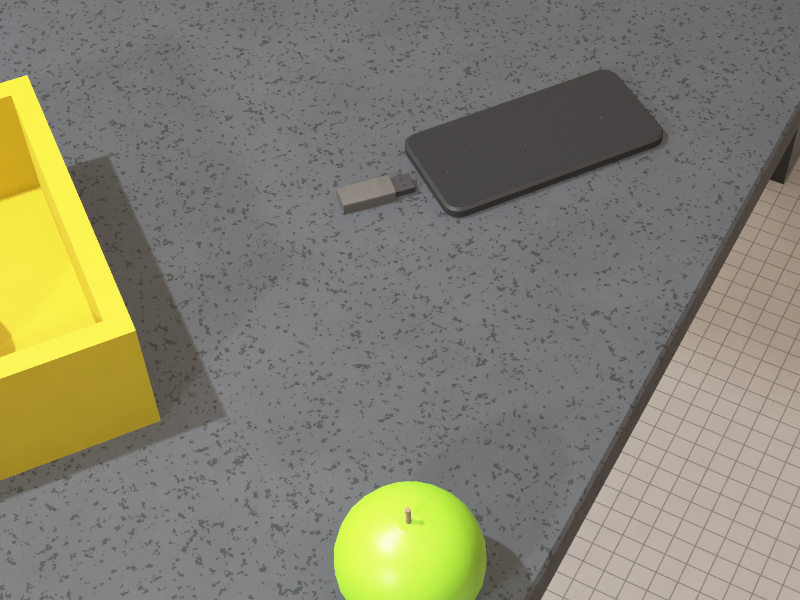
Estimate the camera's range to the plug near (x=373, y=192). 81.7 centimetres
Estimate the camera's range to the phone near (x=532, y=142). 84.0 centimetres
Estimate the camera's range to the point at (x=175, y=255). 80.2 centimetres
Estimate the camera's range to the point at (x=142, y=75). 89.9 centimetres
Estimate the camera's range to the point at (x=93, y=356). 67.3 centimetres
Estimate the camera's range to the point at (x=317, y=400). 73.6 centimetres
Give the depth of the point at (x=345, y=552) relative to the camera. 62.2 centimetres
